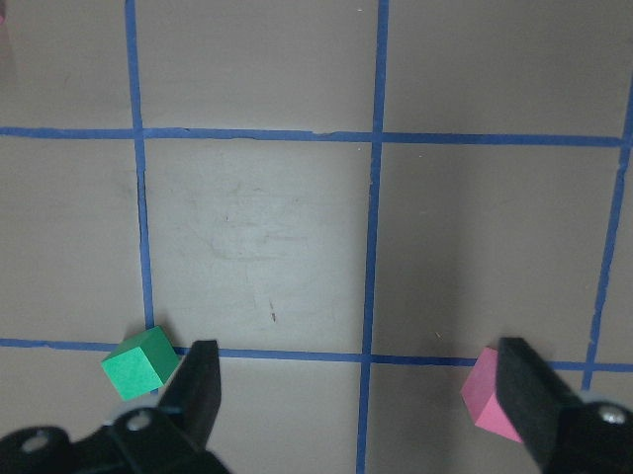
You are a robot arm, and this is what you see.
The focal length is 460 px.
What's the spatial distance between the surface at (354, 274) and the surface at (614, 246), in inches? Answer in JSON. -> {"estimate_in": 10.4}
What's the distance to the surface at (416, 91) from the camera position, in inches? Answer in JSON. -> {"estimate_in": 17.4}
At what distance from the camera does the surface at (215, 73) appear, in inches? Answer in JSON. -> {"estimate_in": 17.6}
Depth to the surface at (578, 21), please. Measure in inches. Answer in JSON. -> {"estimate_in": 16.6}
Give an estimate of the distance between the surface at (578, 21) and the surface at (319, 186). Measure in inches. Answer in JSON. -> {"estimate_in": 11.1}
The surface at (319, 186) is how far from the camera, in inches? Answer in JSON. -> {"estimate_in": 18.4}
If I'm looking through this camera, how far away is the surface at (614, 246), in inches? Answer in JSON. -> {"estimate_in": 18.3}
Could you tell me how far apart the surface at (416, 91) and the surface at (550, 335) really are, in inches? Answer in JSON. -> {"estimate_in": 11.4}
